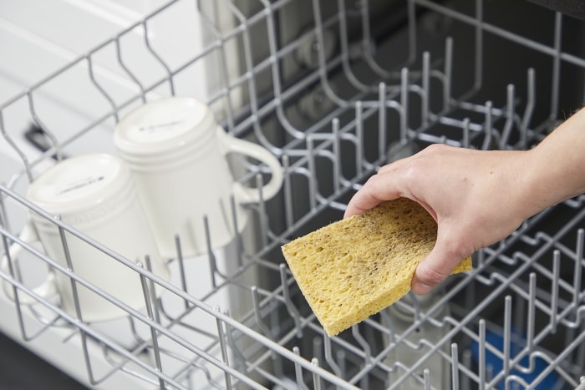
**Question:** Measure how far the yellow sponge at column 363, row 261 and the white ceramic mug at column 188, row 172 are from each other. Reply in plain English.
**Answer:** ~16.4 cm

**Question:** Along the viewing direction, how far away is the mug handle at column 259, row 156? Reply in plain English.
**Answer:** It's 101.7 cm away.

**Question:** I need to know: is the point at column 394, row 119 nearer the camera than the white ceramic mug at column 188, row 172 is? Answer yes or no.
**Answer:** No

